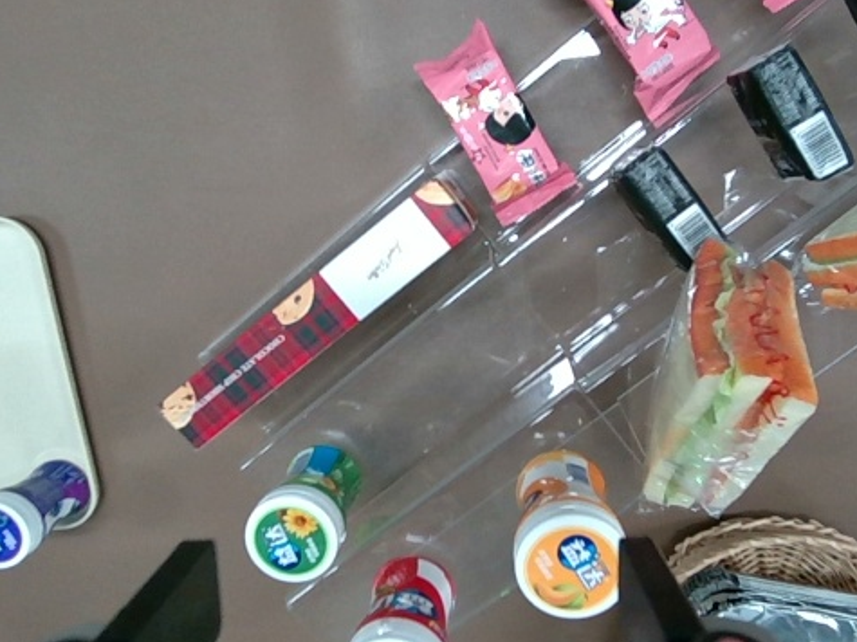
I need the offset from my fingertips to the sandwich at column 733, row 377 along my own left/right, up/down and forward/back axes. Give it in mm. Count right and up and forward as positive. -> 117, 8, 129
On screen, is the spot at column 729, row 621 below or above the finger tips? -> below
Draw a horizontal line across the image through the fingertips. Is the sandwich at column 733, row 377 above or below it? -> above
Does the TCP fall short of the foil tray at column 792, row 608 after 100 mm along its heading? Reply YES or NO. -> YES
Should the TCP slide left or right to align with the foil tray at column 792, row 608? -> right
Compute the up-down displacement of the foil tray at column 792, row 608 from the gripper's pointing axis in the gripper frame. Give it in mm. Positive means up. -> -204
